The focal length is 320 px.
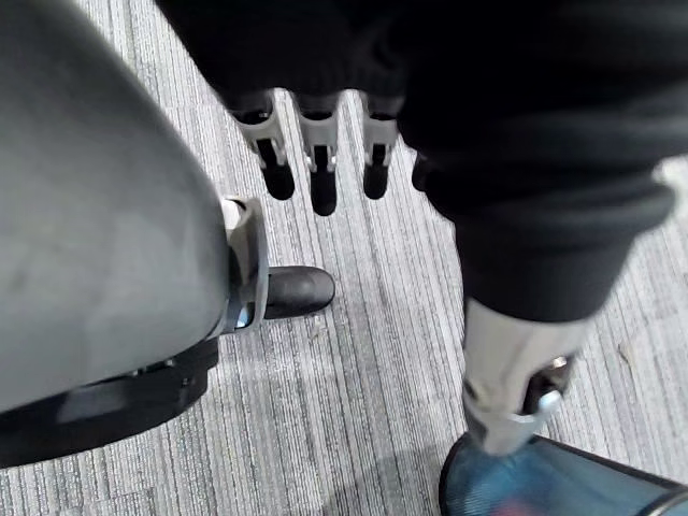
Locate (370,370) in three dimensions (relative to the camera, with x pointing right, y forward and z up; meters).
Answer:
(0.022, 0.433, -0.138)

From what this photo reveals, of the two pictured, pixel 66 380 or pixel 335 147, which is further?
pixel 335 147

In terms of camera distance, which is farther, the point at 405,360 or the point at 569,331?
the point at 405,360

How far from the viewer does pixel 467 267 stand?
63mm

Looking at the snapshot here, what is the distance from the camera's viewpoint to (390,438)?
1.379 ft

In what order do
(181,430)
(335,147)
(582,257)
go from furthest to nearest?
(181,430), (335,147), (582,257)

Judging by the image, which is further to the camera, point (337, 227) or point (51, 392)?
point (337, 227)

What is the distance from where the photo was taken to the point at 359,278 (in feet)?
1.491

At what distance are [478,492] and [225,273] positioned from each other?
38.7 centimetres

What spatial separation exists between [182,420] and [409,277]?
1.116ft

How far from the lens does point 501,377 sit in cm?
8.0

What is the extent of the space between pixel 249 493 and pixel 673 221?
0.810 metres

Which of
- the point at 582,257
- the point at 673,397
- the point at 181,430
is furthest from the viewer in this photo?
the point at 673,397

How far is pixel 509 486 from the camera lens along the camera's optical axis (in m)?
0.326

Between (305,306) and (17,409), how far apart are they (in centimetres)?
34.2

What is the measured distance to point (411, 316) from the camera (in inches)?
18.16

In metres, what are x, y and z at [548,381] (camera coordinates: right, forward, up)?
(0.046, 0.076, -0.027)

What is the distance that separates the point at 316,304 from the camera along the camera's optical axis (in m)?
0.413

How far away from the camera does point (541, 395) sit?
79mm

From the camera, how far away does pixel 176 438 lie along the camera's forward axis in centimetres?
37.6

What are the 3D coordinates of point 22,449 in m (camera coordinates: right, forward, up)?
(-0.072, 0.068, -0.039)

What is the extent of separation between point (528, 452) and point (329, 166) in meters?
0.380

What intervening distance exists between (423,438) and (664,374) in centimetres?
42.8
